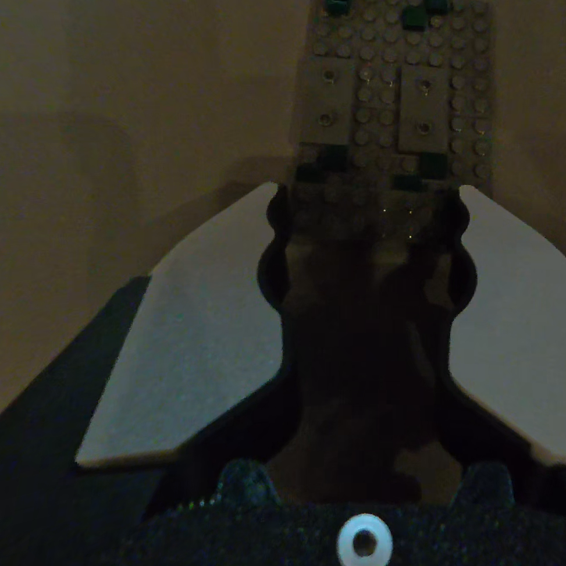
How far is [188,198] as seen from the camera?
158 millimetres

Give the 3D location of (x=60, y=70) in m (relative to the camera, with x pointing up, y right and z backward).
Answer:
(0.075, -0.074, -0.170)

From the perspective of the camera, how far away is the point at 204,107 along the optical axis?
0.531 feet

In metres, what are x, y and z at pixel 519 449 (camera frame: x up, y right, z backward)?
(-0.022, 0.032, -0.062)

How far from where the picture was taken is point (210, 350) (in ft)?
0.266

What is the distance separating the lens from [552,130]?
0.145 metres

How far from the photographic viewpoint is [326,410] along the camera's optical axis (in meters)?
0.143

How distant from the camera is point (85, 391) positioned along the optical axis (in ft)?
0.257

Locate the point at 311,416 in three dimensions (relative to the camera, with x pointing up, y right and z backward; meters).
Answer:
(-0.037, 0.010, -0.143)

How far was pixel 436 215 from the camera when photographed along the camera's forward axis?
141 mm

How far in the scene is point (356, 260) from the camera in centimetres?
14.8

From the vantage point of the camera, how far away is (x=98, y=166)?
163 mm
